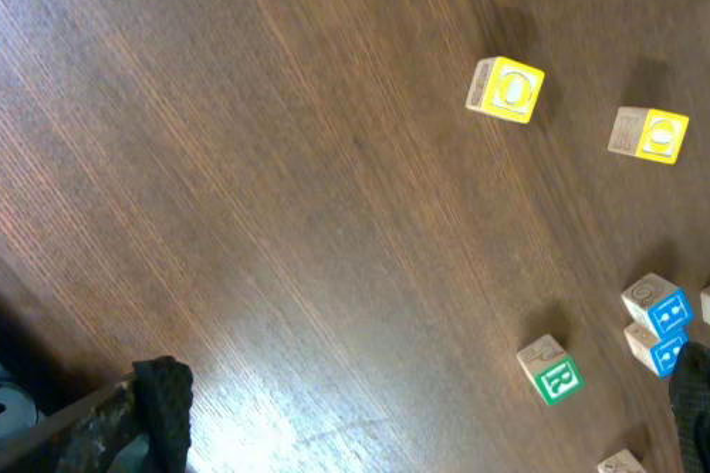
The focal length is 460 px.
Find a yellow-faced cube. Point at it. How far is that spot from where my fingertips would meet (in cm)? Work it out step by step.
Where the fingertips would meet: pixel (412, 381), depth ≈ 9.5 cm
Yellow-faced cube: pixel (503, 95), depth ≈ 25.8 cm
Ahead = object depth − fingertip depth = 25.8 − 9.5 = 16.3 cm
Right of the fingertips ≈ 4.9 cm
Down from the fingertips ≈ -10.2 cm
Straight-line distance = √(ahead² + right² + down²) = √(16.3² + 4.9² + (-10.2)²) = 19.8 cm
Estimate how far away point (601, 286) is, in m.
0.34
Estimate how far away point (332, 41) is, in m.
0.26
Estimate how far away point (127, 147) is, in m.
0.25
